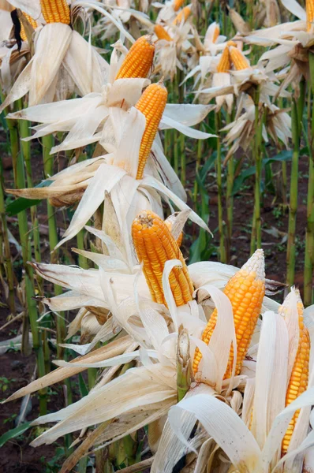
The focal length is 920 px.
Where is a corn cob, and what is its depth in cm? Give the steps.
Position in the image: (297, 373)
Opposite edges: (284, 453), (298, 292)
Size in pixels = √((298 - 284)² + (453 - 292)²) = 162 px
Actual size ≈ 16.0 cm
Depth = focal length · actual size / size in pixels = 920 · 16.0 / 162 = 90.9 cm
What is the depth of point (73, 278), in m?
1.04
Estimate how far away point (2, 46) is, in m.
1.35
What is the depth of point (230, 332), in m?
0.92
